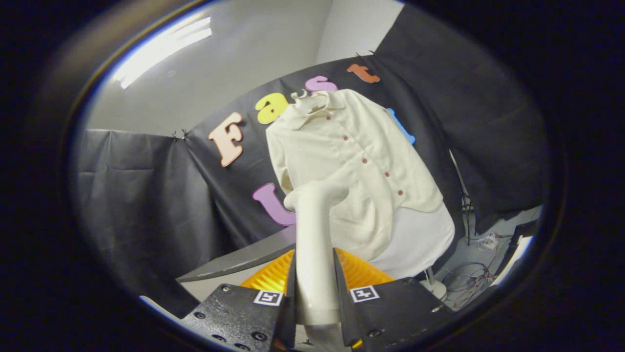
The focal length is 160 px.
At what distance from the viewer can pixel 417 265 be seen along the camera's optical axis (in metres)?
0.351

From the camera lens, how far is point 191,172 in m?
0.745

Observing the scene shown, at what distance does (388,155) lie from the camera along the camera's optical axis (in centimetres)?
45.6

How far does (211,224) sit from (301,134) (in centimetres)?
65.0

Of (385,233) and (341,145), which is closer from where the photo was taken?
(385,233)

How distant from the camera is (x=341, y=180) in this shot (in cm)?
44.0

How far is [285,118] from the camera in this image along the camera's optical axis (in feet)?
1.609

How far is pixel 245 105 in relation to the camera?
881 mm

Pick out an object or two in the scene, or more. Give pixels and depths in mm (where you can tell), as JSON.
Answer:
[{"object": "garment steamer", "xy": [314, 230]}, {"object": "white ironing board", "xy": [420, 239], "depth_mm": 378}, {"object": "cream button-up shirt", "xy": [362, 161], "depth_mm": 452}]

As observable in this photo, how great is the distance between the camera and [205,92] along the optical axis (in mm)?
1369

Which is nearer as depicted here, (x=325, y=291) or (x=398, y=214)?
(x=325, y=291)

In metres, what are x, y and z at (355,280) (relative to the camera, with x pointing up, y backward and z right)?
(-0.075, -0.085, 0.026)

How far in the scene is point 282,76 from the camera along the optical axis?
0.935 meters

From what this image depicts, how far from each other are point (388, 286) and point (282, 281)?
6.7 centimetres

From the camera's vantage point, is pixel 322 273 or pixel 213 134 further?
pixel 213 134

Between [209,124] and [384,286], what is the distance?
1.226 metres

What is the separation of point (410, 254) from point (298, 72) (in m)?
1.402

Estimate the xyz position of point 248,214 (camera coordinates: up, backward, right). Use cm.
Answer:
(-20.5, -81.4, -37.4)
